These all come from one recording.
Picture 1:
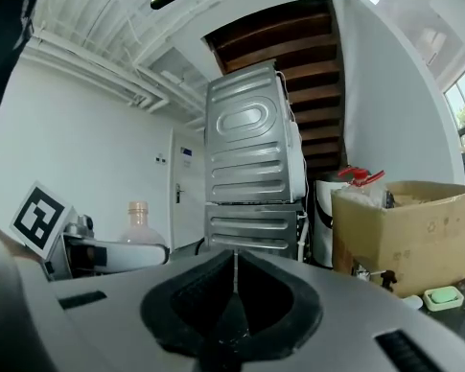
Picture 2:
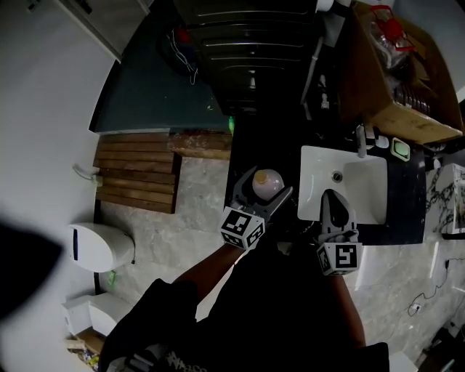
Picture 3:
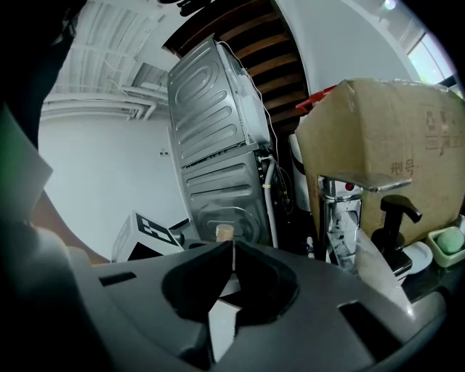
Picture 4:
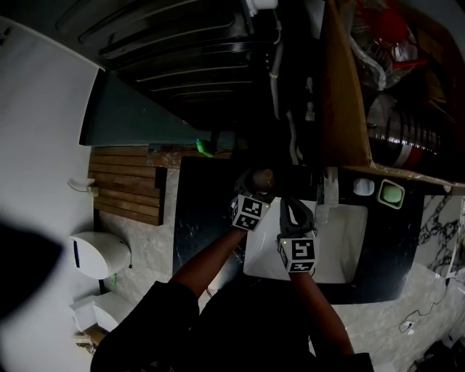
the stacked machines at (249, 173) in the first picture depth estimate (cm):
70.4
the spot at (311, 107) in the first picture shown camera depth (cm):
146.0
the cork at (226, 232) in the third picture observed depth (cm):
17.4
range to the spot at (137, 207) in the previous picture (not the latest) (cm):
144.2
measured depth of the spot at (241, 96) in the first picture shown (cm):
73.9
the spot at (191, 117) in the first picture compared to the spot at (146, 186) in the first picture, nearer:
spot at (146, 186) in the first picture
